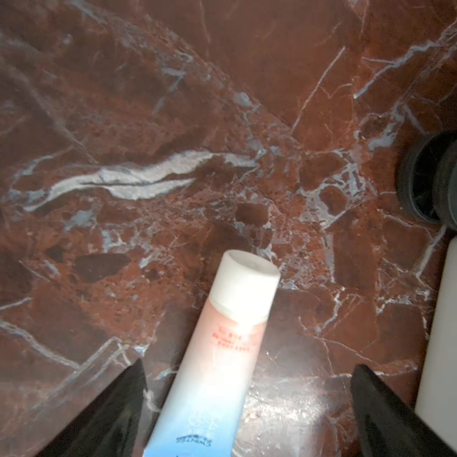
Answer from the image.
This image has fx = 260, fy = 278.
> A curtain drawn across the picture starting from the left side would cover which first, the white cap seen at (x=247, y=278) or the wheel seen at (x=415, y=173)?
the white cap
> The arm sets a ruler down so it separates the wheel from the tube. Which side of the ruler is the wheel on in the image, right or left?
right
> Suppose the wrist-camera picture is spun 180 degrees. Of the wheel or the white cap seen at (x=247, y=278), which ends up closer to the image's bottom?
the wheel
